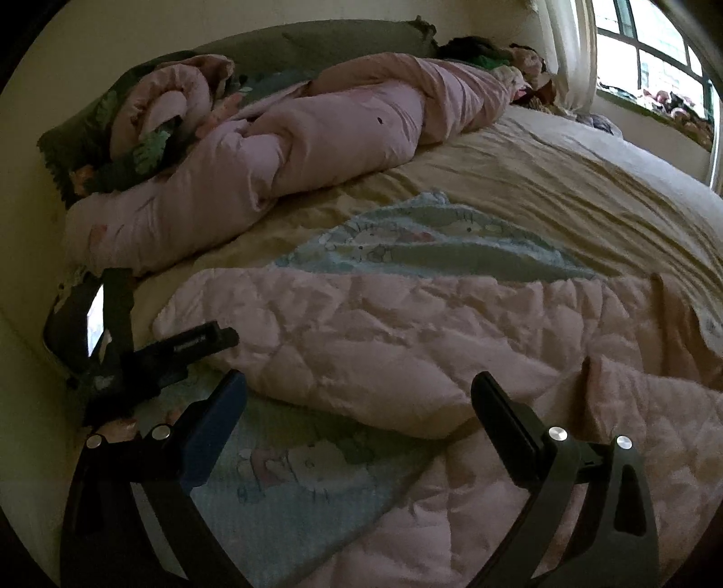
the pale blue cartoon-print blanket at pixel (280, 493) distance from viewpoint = 6.9 in
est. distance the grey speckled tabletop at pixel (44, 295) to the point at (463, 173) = can't see any grey speckled tabletop
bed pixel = (565, 190)
